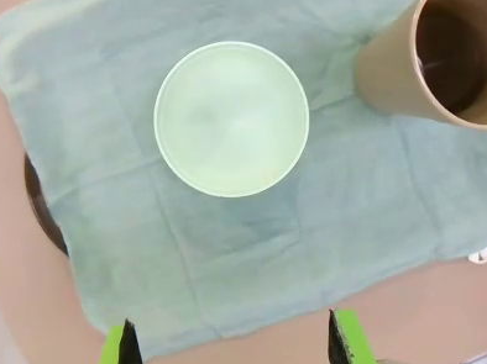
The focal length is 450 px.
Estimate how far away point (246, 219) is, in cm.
38.6
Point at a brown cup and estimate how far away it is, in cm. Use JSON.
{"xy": [465, 52], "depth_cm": 29.8}
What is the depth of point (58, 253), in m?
0.40
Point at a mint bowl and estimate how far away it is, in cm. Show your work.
Position in the image: (230, 120)
Endpoints: (153, 120), (309, 120)
Apparent size = 309 − 153 = 156 px
True size ≈ 11.6 cm
Distance = focal length × true size ÷ apparent size = 450 × 11.6 ÷ 156 = 33.5 cm
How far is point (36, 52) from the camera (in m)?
0.34
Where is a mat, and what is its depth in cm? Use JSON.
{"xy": [293, 212], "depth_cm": 38.6}
